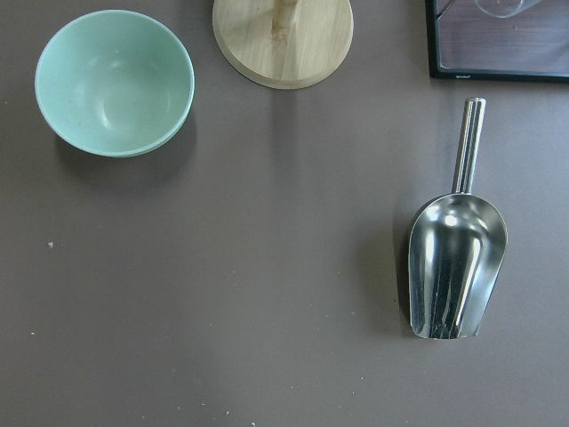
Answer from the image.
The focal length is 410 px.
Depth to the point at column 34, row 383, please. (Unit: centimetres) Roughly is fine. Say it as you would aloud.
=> Thirty-seven centimetres
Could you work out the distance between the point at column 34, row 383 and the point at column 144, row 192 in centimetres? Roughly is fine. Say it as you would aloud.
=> Twenty centimetres
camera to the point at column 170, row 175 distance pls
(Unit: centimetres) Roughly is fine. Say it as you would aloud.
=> Forty-one centimetres
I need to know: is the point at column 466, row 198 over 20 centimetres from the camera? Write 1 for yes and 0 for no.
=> 1
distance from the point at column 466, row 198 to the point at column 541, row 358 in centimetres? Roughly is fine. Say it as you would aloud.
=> Twenty centimetres
